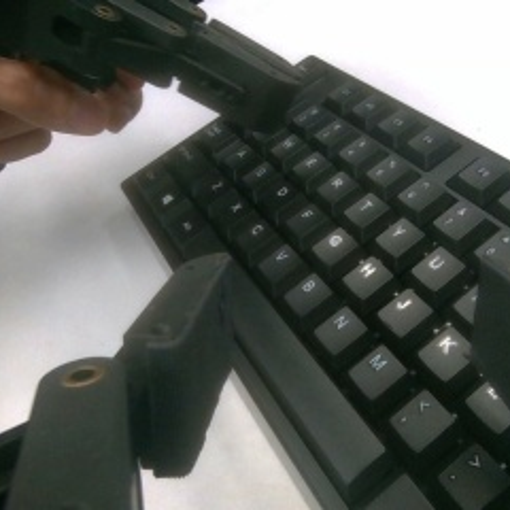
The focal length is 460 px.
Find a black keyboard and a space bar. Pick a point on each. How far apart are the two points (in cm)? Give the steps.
Black keyboard: pixel (360, 205), depth ≈ 17.8 cm
Space bar: pixel (345, 445), depth ≈ 13.0 cm
Gap across the image ≈ 7.3 cm
Depth gap = 17.8 - 13.0 = 4.8 cm
Total distance = √(gap across the image² + depth gap²) = √(7.3² + 4.8²) = 8.7 cm
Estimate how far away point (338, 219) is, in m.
0.183
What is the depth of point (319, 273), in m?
0.171
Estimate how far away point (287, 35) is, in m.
0.319
